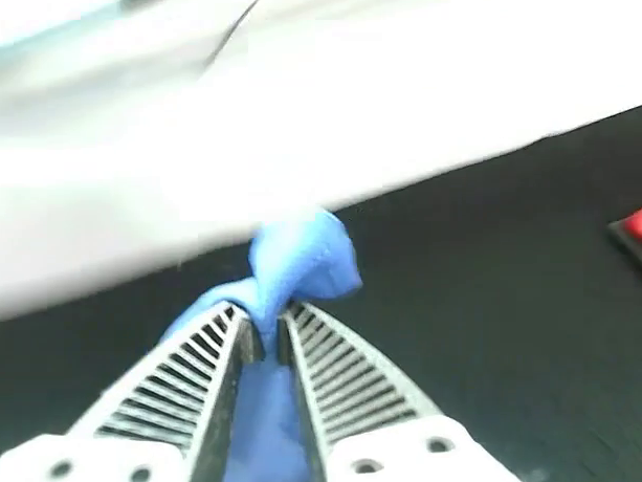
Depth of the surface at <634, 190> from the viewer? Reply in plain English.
The surface at <634, 190> is at a depth of 606 millimetres.
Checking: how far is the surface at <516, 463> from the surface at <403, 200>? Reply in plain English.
The actual distance between the surface at <516, 463> and the surface at <403, 200> is close to 462 millimetres.
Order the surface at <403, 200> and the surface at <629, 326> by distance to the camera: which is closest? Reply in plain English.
Between the surface at <403, 200> and the surface at <629, 326>, the one more in the foreground is the surface at <629, 326>.
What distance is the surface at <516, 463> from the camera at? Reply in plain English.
From the lens, the surface at <516, 463> is about 406 millimetres away.
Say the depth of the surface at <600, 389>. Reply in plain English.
The photo places the surface at <600, 389> at a depth of 428 millimetres.
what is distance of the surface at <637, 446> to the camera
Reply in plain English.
Measured from the camera, the surface at <637, 446> is 380 millimetres away.
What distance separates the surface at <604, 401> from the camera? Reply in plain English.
The depth at the surface at <604, 401> is 419 millimetres.
